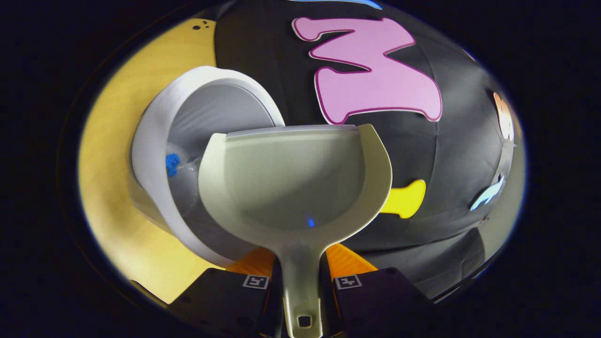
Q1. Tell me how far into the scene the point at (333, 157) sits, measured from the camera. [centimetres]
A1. Around 17.9 cm.

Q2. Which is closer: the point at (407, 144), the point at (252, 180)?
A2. The point at (252, 180) is nearer the lens.

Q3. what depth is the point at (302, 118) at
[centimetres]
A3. Its depth is about 35.2 cm.

